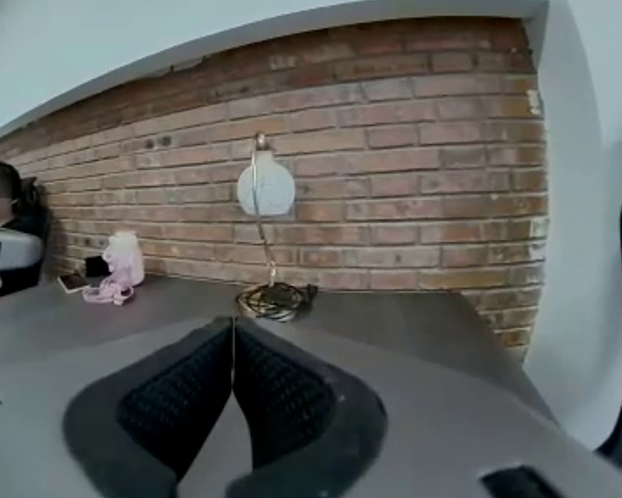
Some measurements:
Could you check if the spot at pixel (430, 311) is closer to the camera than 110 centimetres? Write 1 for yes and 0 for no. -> 1
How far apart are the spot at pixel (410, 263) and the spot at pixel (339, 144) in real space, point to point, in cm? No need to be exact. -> approx. 35 centimetres
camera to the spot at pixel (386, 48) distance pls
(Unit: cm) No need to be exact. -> approx. 55 centimetres
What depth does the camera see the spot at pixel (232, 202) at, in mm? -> approx. 706 millimetres
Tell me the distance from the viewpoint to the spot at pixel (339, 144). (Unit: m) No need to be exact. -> approx. 0.63 metres
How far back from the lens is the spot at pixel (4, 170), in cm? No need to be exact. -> approx. 58 centimetres
